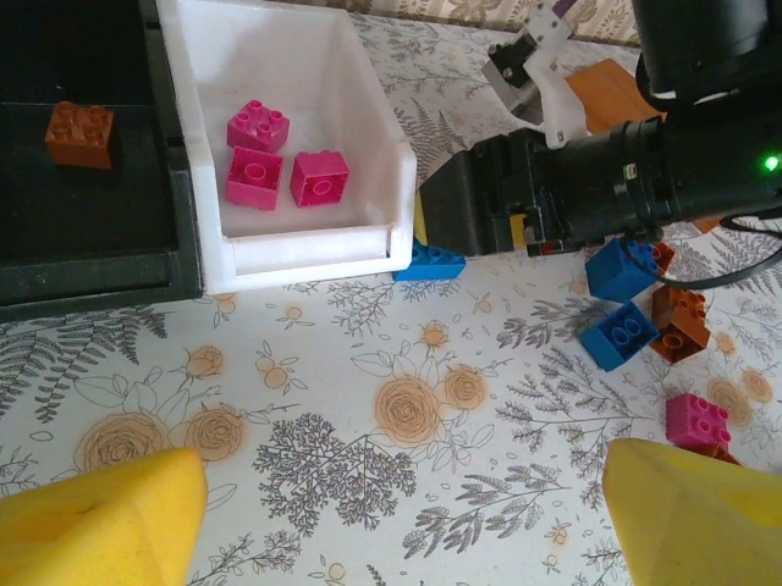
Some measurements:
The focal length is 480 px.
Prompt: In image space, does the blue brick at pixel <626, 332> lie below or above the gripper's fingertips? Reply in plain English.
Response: In the camera image, the blue brick at pixel <626, 332> is above the gripper's fingertips.

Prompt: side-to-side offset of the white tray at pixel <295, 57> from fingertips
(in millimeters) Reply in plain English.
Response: The left-right offset of the white tray at pixel <295, 57> with respect to the end effector is 74 millimeters left.

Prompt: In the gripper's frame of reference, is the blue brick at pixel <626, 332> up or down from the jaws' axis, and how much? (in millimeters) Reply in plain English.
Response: In the end effector's frame, the vertical correction needed to align with the blue brick at pixel <626, 332> is 98 millimeters down.

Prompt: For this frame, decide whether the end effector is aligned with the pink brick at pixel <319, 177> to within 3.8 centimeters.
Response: no

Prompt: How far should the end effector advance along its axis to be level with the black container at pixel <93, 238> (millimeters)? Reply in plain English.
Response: Looking down the gripper's axis, the fingertips are behind the black container at pixel <93, 238> by 186 millimeters.

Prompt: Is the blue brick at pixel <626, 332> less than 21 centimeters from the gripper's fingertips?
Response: no

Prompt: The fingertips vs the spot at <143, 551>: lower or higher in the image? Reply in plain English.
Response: The fingertips are higher in the image.

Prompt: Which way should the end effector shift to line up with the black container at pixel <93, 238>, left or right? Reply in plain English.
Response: In the photo, the black container at pixel <93, 238> is found to the left of the gripper.

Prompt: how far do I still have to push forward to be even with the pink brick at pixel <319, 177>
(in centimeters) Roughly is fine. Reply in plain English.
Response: The remaining forward travel before the fingers are even with the pink brick at pixel <319, 177> is 24 centimeters.

